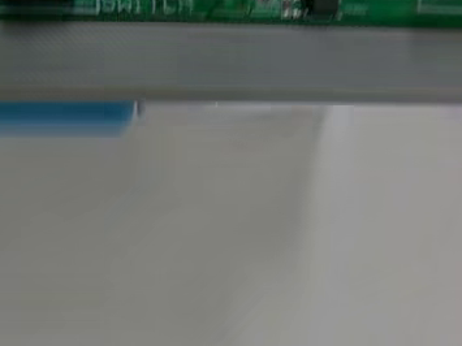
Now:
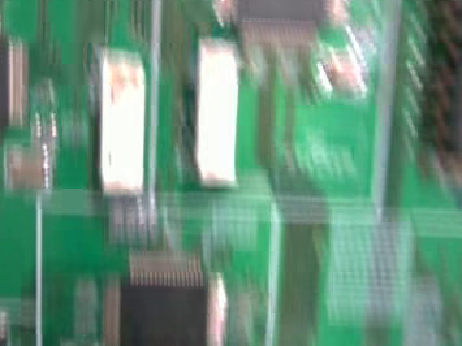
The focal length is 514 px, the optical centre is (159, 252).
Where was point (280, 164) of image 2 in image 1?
out of view
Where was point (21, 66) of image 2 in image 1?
out of view
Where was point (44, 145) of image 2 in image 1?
out of view
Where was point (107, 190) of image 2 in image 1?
out of view
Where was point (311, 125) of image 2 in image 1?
out of view
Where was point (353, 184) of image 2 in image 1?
out of view
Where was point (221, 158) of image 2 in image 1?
out of view
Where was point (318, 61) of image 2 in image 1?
out of view
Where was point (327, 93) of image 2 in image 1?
out of view
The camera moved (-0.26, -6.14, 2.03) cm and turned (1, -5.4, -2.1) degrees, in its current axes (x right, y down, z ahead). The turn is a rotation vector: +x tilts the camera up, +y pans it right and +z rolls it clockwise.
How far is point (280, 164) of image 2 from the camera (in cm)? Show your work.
Same point in image 1: out of view, so can't triangulate
Depth by eye: about 5.5 cm
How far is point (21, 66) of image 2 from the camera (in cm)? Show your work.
Same point in image 1: out of view, so can't triangulate
Depth by eye: about 5.4 cm
